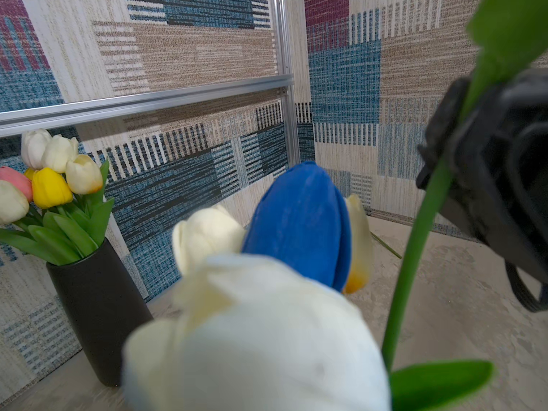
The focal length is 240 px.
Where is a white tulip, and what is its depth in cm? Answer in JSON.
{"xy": [35, 139], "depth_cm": 29.0}
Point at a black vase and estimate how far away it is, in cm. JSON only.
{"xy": [105, 307], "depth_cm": 34.2}
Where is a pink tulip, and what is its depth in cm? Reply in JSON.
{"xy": [4, 173], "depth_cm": 26.0}
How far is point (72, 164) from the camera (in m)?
0.281
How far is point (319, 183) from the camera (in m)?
0.077
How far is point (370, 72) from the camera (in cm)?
63.4
